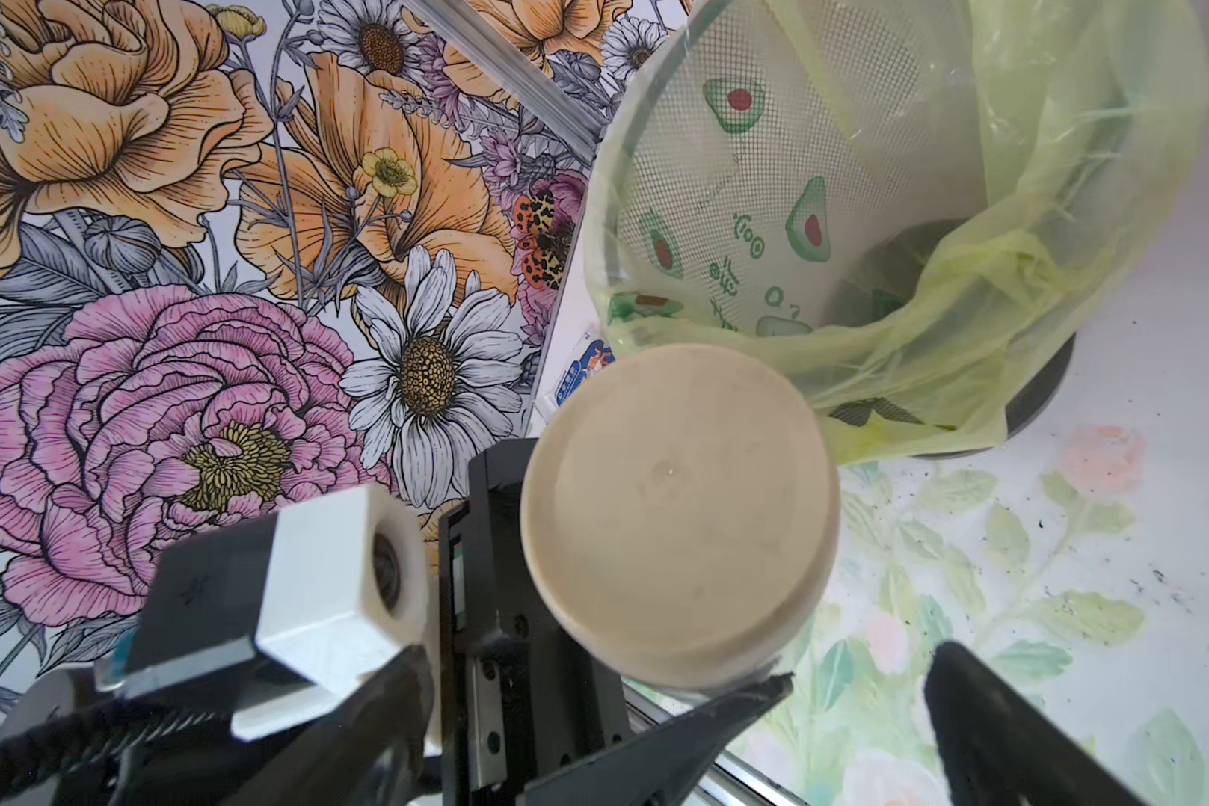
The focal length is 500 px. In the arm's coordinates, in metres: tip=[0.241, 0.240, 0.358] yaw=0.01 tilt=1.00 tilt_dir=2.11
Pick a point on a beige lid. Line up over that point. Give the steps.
Beige lid: pixel (680, 483)
Going straight down, the gripper lands at: (710, 658)
Gap right in the image ≈ -0.011 m
Gap up in the image ≈ 0.035 m
Image right, in the arm's axes = (cos(yaw), sin(yaw)) = (cos(0.01), sin(0.01)) = (1.000, 0.010)
Image up, in the arm's axes = (-sin(yaw), cos(yaw)) = (-0.010, 1.000)
Move = gap right · image right + gap up · image up = -0.011 · (1.000, 0.010) + 0.035 · (-0.010, 1.000) = (-0.011, 0.035) m
Target = tip + move = (0.241, 0.240) + (-0.011, 0.035) = (0.230, 0.275) m
Length of the move = √((-0.011)² + 0.035²) = 0.037 m
Lined up before the move (within 0.02 m)? 0.037 ≥ 0.02, so no
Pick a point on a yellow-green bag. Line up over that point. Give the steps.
Yellow-green bag: pixel (928, 87)
Going straight down, the gripper lands at: (710, 658)
Gap right in the image ≈ 0.041 m
Gap up in the image ≈ 0.272 m
Image right, in the arm's axes = (cos(yaw), sin(yaw)) = (cos(0.01), sin(0.01)) = (1.000, 0.010)
Image up, in the arm's axes = (-sin(yaw), cos(yaw)) = (-0.010, 1.000)
Move = gap right · image right + gap up · image up = 0.041 · (1.000, 0.010) + 0.272 · (-0.010, 1.000) = (0.038, 0.272) m
Target = tip + move = (0.241, 0.240) + (0.038, 0.272) = (0.279, 0.512) m
Length of the move = √(0.038² + 0.272²) = 0.275 m
Lined up before the move (within 0.02 m)? 0.275 ≥ 0.02, so no
